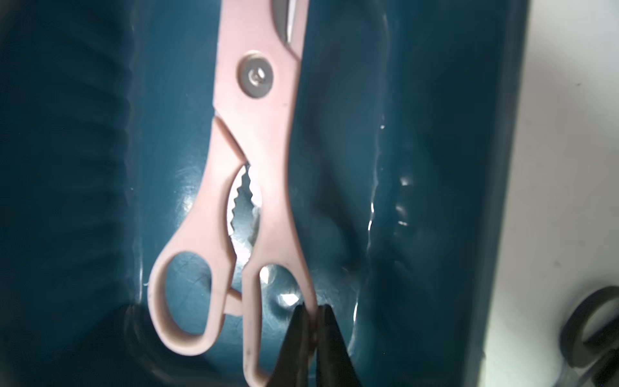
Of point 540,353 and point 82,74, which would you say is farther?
point 540,353

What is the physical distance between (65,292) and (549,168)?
24.6cm

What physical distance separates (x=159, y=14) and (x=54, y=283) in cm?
12.2

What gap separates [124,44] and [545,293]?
25.9 cm

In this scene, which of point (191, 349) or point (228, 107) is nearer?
point (228, 107)

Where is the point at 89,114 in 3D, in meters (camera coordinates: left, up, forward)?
(0.096, 0.032, 0.095)

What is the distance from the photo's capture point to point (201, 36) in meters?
0.109

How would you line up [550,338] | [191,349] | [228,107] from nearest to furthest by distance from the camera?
[228,107] < [191,349] < [550,338]

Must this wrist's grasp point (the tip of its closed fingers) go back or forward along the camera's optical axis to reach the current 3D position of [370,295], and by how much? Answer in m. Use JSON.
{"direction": "forward", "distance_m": 0.028}

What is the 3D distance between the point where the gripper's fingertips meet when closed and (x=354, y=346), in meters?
0.054

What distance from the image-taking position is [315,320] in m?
0.082

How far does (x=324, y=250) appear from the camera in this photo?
4.86 inches

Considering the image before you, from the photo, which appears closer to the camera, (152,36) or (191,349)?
(191,349)

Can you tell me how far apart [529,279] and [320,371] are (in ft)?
0.460

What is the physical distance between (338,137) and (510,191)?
10.2 cm

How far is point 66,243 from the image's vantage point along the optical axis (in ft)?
0.299

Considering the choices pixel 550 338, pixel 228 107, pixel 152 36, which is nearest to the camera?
pixel 228 107

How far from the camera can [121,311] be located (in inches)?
4.54

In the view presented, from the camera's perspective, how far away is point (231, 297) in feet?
0.288

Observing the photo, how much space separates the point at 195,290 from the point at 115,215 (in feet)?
0.177

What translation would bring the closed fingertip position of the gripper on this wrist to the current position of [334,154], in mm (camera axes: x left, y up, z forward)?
(-14, 70, 22)

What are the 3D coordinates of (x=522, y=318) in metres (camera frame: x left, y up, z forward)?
(-0.127, -0.070, 0.129)

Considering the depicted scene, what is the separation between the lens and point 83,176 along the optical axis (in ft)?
0.312

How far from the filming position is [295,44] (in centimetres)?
6.4

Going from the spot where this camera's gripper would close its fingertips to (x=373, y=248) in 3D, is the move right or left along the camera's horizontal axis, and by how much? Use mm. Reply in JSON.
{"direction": "right", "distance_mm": 36}

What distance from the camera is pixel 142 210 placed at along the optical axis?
0.116 m

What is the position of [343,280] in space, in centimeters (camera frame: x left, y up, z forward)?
(-2.0, -4.7, 12.5)
